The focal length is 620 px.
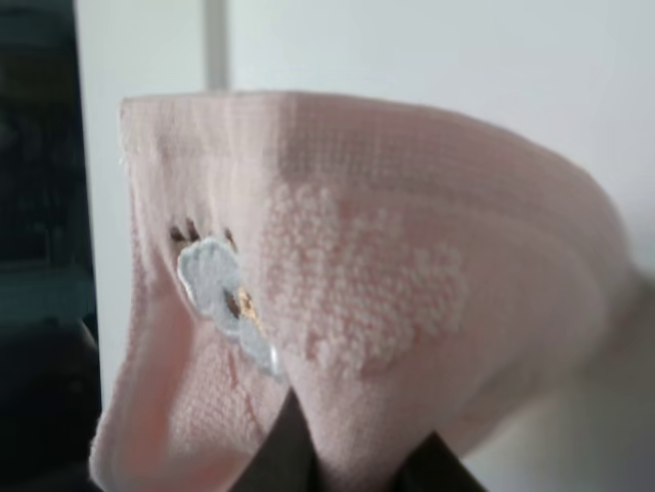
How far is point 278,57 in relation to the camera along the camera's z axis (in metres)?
0.311

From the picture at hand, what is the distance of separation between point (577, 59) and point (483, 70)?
3.5cm

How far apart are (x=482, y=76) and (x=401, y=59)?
41mm

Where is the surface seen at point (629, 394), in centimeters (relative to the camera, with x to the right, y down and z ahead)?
(8.9, 4.3, 18.7)

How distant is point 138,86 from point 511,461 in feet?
1.245

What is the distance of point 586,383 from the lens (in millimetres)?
198

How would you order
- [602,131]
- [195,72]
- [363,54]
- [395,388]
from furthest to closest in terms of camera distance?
[195,72]
[363,54]
[602,131]
[395,388]

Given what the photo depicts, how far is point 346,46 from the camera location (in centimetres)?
26.7

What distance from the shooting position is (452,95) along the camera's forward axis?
0.223 metres

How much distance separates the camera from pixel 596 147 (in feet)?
0.599

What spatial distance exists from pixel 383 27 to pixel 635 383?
15.7 cm

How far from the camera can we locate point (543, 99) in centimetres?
19.4

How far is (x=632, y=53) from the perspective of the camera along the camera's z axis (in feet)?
0.556

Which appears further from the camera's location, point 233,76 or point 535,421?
point 233,76

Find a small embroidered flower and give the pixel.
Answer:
(220, 292)

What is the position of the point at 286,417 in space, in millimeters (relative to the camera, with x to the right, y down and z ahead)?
(-7, 27, 102)

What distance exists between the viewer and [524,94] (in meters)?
0.199

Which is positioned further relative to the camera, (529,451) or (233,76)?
(233,76)
